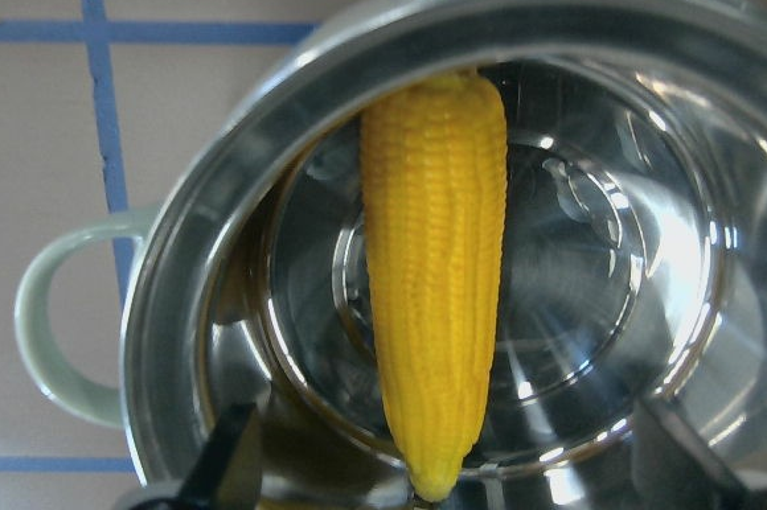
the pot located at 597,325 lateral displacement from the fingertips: Right 79 mm.
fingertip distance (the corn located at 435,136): 82 mm.
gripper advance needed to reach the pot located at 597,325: 113 mm.
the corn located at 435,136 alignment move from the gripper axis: Right 1 mm, up 72 mm.
